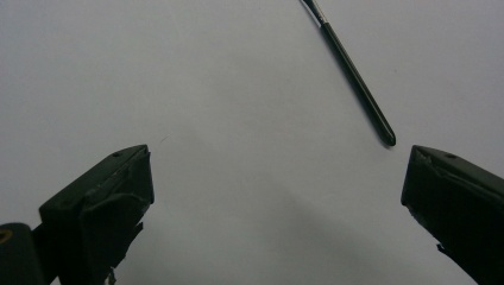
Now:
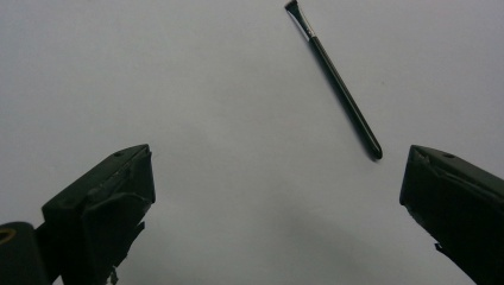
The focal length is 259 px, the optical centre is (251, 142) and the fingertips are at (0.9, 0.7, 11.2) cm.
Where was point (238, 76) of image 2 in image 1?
[247, 62]
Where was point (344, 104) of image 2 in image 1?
[357, 92]
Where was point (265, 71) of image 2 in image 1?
[275, 58]
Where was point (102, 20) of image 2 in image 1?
[108, 2]
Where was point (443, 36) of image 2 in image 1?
[457, 25]
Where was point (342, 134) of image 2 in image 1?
[355, 121]
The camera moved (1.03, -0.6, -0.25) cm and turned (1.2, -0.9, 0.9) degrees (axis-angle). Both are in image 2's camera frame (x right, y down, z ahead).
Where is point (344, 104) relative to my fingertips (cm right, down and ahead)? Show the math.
Same point in image 1: (357, 92)
Lens distortion: small
With the camera's turn undone = (357, 92) rotated by (-1.2, 0.9, -0.9) degrees = (361, 96)
Disparity in x = 361 − 344 = 17 px
Pixels from centre = 361 − 251 = 110 px
Depth = (focal length × move right − pixels from centre × move ahead) ÷ disparity = (259 × 1.03 − 110 × (-0.25)) ÷ 17 = (266.77 − (-27.5)) ÷ 17 = 294.27 ÷ 17 = 17.3 cm
Right of the camera = (x − centre x) × depth ÷ focal length = (344 − 251) × 17.3 ÷ 259 = 6.2 cm
Down from the camera = (y − centre y) × depth ÷ focal length = (104 − 142) × 17.3 ÷ 259 = -2.5 cm
From the fingertips = (right, down, depth) − fingertips = (6.2, -2.5, 17.3) − (0.9, 0.7, 11.2) = (5.3, -3.2, 6.1) cm
If I closed now, would that point be between the fingertips? no
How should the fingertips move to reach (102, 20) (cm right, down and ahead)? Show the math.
Same point in image 1: (108, 2)
Lens distortion: small
With the camera's turn undone = (108, 2) rotated by (-1.2, 0.9, -0.9) degrees = (113, 12)
Disparity in x = 113 − 102 = 11 px
Pixels from centre = 113 − 251 = -138 px
Depth = (focal length × move right − pixels from centre × move ahead) ÷ disparity = (259 × 1.03 − (-138) × (-0.25)) ÷ 11 = (266.77 − 34.5) ÷ 11 = 232.27 ÷ 11 = 21.1 cm
Right of the camera = (x − centre x) × depth ÷ focal length = (102 − 251) × 21.1 ÷ 259 = -12.1 cm
Down from the camera = (y − centre y) × depth ÷ focal length = (20 − 142) × 21.1 ÷ 259 = -9.9 cm
From the fingertips = (right, down, depth) − fingertips = (-12.1, -9.9, 21.1) − (0.9, 0.7, 11.2) = (-13.0, -10.6, 9.9) cm
If I closed now, would that point be between the fingertips? no
